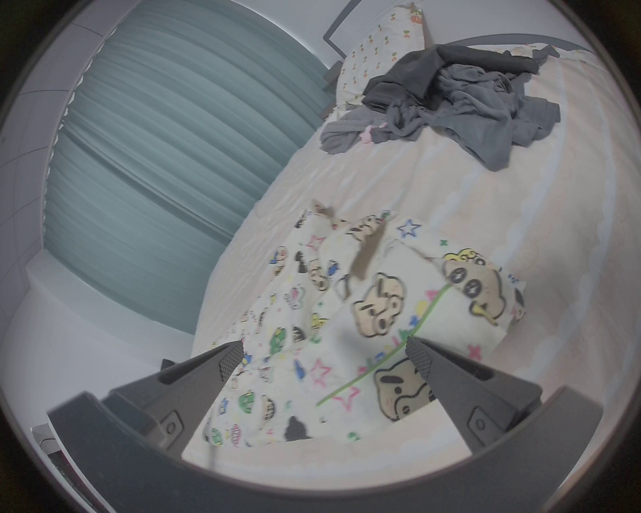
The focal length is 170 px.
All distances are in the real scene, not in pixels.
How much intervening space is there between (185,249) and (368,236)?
1798 mm

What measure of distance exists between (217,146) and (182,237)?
0.858m

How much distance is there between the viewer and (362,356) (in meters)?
0.117

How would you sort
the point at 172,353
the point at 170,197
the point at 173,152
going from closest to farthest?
1. the point at 173,152
2. the point at 170,197
3. the point at 172,353

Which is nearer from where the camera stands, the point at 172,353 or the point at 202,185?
the point at 202,185

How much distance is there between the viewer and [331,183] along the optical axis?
1.275 feet

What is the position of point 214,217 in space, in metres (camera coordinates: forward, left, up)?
(1.346, 0.925, 0.342)

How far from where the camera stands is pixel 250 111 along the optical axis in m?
1.025

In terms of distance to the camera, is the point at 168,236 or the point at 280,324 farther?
the point at 168,236

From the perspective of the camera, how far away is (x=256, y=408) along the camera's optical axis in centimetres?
19.8

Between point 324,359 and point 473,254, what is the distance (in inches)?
6.22

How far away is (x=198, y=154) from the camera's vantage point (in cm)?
105.8

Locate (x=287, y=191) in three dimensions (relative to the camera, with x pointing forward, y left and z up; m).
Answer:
(0.652, 0.127, 0.256)

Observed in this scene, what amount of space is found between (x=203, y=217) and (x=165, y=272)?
76.0 centimetres

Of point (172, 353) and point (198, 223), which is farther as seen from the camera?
point (172, 353)

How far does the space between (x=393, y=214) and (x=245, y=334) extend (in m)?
0.376

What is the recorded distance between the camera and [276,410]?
173 millimetres

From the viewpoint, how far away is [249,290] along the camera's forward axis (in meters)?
0.462

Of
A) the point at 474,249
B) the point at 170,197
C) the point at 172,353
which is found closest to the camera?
the point at 474,249

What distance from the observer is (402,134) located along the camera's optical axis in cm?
25.0

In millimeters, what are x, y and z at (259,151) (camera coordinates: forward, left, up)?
(1212, 482, 843)

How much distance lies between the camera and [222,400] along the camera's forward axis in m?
0.270

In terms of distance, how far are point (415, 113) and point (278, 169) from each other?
130.7cm
